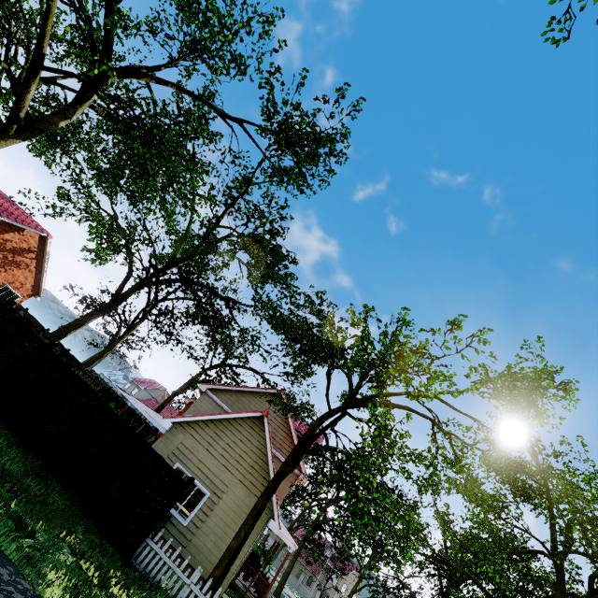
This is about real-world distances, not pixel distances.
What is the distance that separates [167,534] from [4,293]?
22.5m

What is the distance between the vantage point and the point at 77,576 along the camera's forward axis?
20.1ft

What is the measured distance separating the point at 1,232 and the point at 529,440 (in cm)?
3084

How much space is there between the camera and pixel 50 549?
243 inches

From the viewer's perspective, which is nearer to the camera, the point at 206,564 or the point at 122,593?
the point at 122,593

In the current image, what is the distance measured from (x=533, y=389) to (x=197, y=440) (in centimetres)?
1382

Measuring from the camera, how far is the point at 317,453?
11445 mm

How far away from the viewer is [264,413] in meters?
14.9

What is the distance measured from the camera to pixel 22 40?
25438 mm

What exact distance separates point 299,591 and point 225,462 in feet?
177

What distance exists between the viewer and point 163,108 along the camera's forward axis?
24.2ft

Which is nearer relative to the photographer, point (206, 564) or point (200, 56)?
point (200, 56)

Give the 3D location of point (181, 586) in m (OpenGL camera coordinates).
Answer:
(-3.88, -9.50, -9.89)

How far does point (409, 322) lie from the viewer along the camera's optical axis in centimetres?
1502

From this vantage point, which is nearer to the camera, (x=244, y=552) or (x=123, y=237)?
(x=244, y=552)

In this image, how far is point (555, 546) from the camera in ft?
30.9

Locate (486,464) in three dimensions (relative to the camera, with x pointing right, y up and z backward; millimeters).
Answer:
(5257, -4654, -8391)

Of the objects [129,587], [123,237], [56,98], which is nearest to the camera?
[129,587]

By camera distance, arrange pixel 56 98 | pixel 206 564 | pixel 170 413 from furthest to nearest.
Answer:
pixel 170 413 > pixel 56 98 > pixel 206 564

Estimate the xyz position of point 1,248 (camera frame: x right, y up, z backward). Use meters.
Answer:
(-20.47, 3.50, -20.56)

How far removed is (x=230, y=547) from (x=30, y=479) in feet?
21.2

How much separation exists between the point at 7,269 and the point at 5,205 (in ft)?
15.0

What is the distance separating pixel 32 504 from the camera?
721cm
